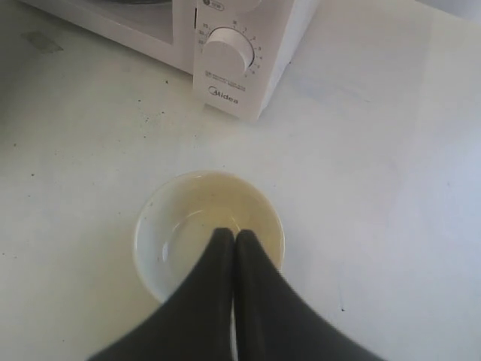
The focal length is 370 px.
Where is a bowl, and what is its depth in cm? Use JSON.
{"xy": [199, 202], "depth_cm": 38.3}
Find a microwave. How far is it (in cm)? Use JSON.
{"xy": [236, 45], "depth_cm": 32.7}
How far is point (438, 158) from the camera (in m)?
0.472
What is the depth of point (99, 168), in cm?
41.1
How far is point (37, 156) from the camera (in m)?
0.411
